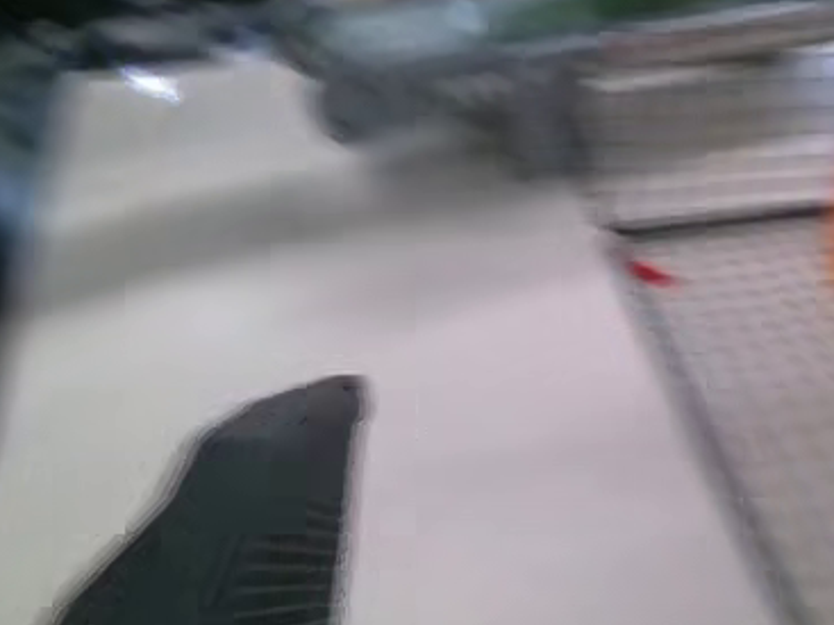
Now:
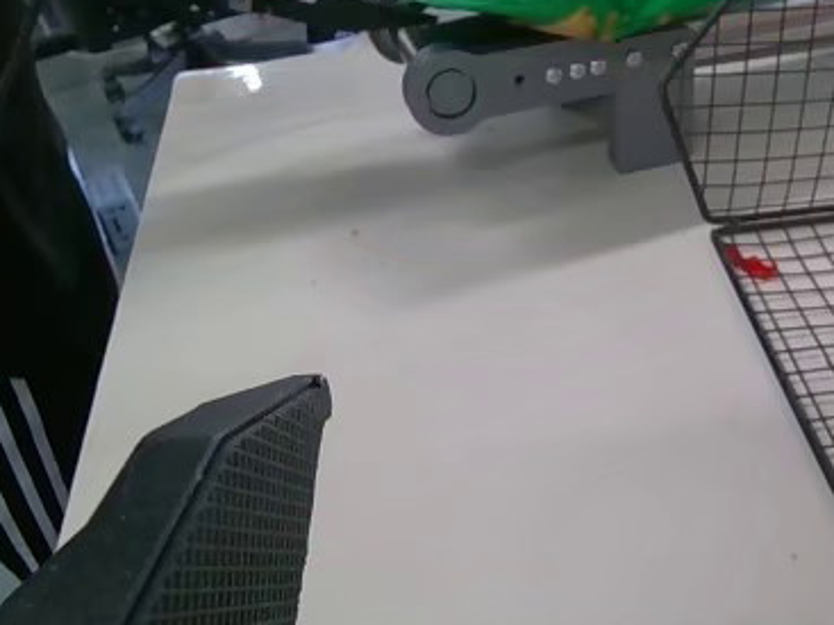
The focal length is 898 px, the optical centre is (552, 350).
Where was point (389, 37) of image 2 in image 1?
[303, 52]
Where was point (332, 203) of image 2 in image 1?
[241, 215]
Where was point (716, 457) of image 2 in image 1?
[621, 459]
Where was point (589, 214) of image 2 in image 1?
[498, 226]
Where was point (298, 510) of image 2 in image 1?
on the gripper
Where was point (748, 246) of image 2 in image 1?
[645, 254]
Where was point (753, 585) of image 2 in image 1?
[656, 579]
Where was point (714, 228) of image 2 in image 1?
[612, 237]
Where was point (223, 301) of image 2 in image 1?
[130, 315]
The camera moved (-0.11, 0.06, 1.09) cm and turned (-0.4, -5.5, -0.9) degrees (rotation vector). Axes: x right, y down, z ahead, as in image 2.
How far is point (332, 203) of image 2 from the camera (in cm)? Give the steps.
In image 1: (241, 215)
Lens distortion: small
Corrected for the turn = (241, 215) rotated by (0.4, 5.5, 0.9) degrees = (337, 208)
Disparity in x = 337 - 332 = 5 px, too small to triangulate
Depth ≈ 45.0 cm
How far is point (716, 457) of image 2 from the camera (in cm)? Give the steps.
In image 1: (621, 459)
Lens distortion: small
Corrected for the turn = (621, 459) rotated by (0.4, 5.5, 0.9) degrees = (707, 456)
Disparity in x = 707 - 716 = -9 px, too small to triangulate
Depth ≈ 29.2 cm
